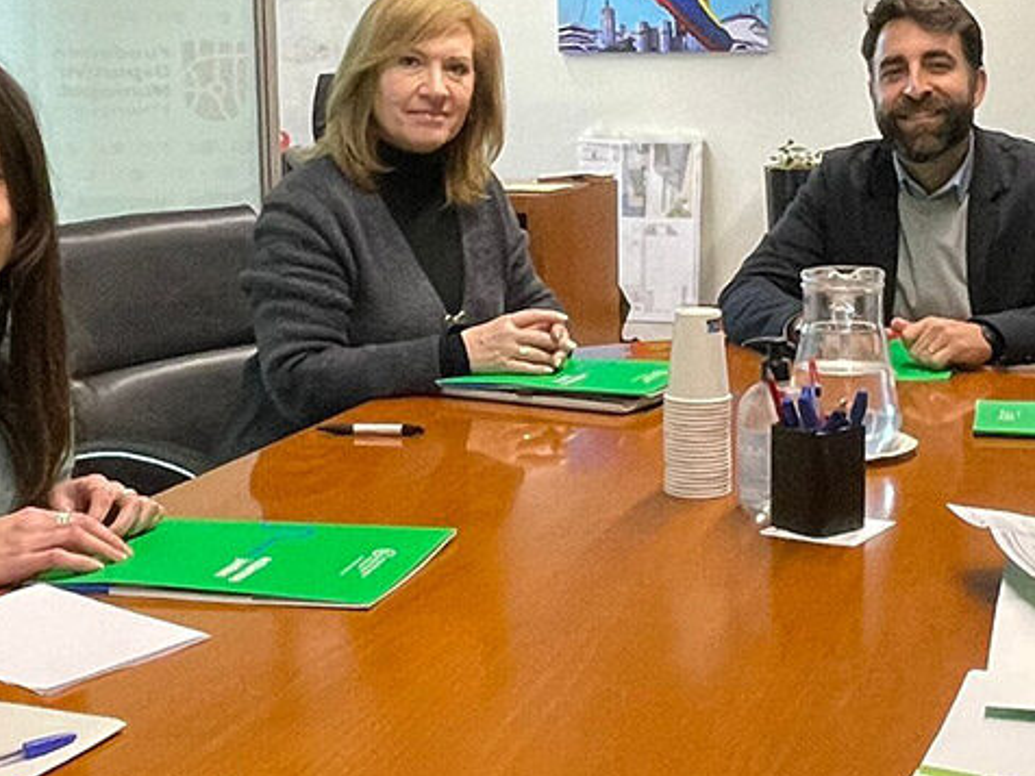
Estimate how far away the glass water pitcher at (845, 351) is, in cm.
200.2
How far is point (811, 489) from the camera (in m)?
1.729
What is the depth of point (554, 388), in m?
2.527
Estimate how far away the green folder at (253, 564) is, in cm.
165.1
